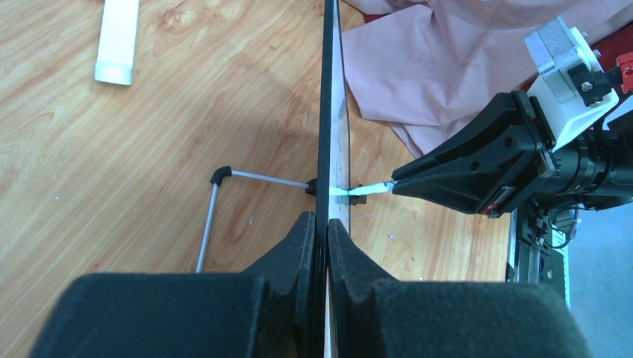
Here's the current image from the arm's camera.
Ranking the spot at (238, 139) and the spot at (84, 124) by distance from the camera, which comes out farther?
The spot at (238, 139)
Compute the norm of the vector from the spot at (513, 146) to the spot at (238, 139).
0.263 metres
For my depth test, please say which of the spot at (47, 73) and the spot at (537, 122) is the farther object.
The spot at (47, 73)
